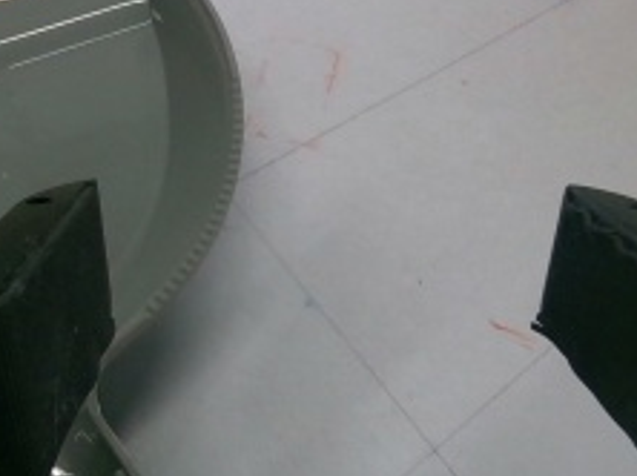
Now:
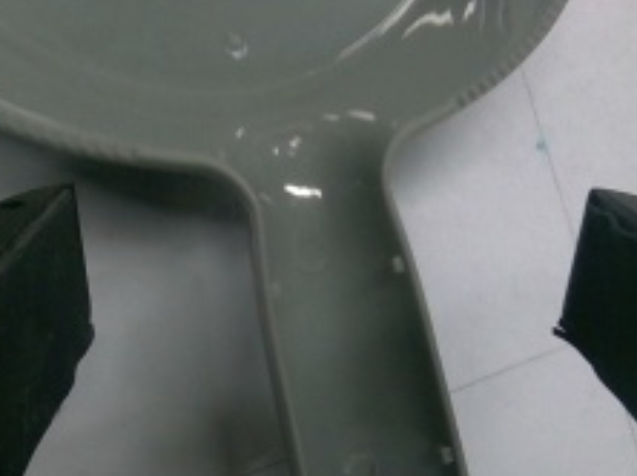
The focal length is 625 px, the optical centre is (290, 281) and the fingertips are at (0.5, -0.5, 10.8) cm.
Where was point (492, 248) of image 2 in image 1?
[291, 411]
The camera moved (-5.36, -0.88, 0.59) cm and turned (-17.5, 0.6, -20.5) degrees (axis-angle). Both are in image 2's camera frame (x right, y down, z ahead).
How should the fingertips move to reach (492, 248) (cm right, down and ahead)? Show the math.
Same point in image 1: (291, 411)
Lens distortion: small
Without the rotation = (291, 411) rotated by (17.5, -0.6, 20.5) degrees = (273, 213)
Shift in x = 273 - 492 = -219 px
Pixels from centre = 273 - 290 = -17 px
Depth = (focal length · move right - pixels from centre · move ahead) / shift = (625 · (-5.36) - (-17) · 0.59) / (-219) = (-3350 - (-10.03)) / (-219) = -3339.97 / (-219) = 15.3 cm
Right of the camera = (x - centre x) · depth / focal length = (492 - 290) · 15.3 / 625 = 4.9 cm
Down from the camera = (y - centre y) · depth / focal length = (248 - 281) · 15.3 / 625 = -0.8 cm
Offset = (right, down, depth) - fingertips = (4.9, -0.8, 15.3) - (0.5, -0.5, 10.8) = (4.4, -0.3, 4.5) cm
Would closing now pinch that exact spot? no
